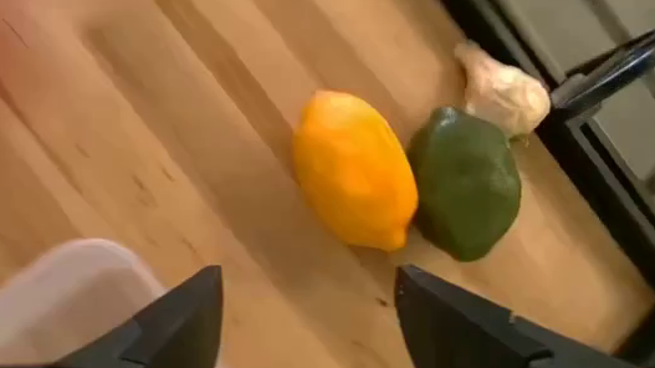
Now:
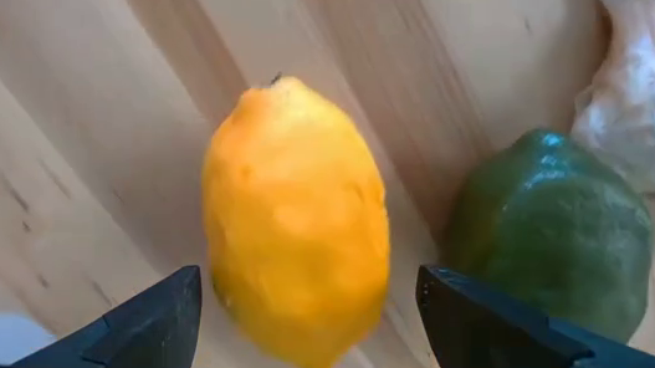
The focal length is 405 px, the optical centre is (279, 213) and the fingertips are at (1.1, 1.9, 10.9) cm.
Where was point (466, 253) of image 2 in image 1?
[419, 173]
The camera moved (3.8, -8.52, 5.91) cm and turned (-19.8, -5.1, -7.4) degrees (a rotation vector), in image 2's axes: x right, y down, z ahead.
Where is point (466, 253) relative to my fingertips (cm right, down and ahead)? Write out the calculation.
Match in image 1: (419, 173)
Lens distortion: small
With the camera's turn undone = (419, 173) rotated by (19.8, 5.1, 7.4) degrees = (491, 41)
Disparity in y = 41 − 253 = -212 px
Pixels from centre = 41 − 213 = -172 px
Depth = (focal length × move down − pixels from centre × move ahead) ÷ disparity = (405 × (-8.52) − (-172) × 5.91) ÷ (-212) = (-3450.6 − (-1016.52)) ÷ (-212) = -2434.08 ÷ (-212) = 11.5 cm
Right of the camera = (x − centre x) × depth ÷ focal length = (466 − 279) × 11.5 ÷ 405 = 5.3 cm
Down from the camera = (y − centre y) × depth ÷ focal length = (253 − 213) × 11.5 ÷ 405 = 1.1 cm
From the fingertips = (right, down, depth) − fingertips = (5.3, 1.1, 11.5) − (1.1, 1.9, 10.9) = (4.2, -0.8, 0.6) cm
Between the fingers? maybe
